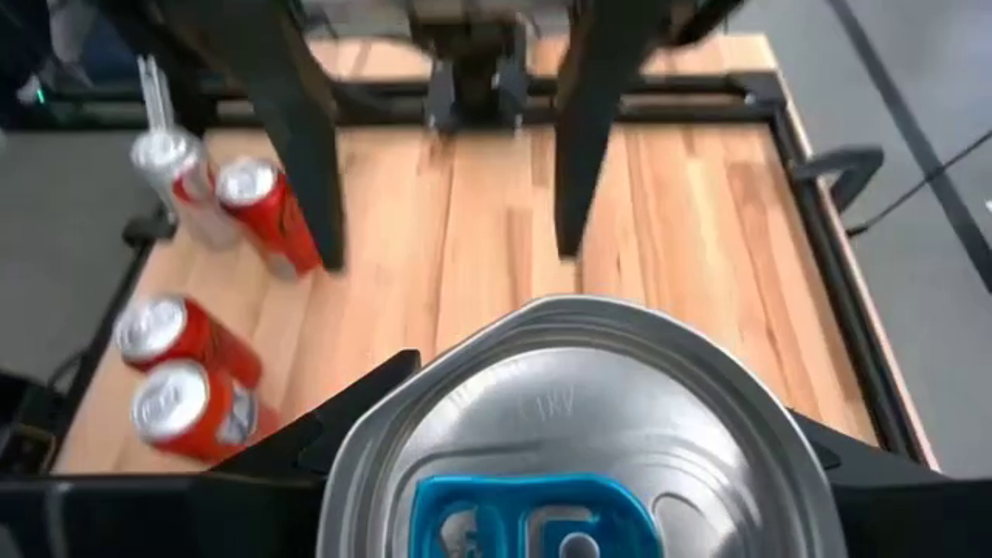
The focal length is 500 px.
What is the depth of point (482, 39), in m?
0.525
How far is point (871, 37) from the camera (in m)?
2.107
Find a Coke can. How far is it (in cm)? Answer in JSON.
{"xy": [256, 196], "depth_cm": 43.8}
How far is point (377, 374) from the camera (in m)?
0.092
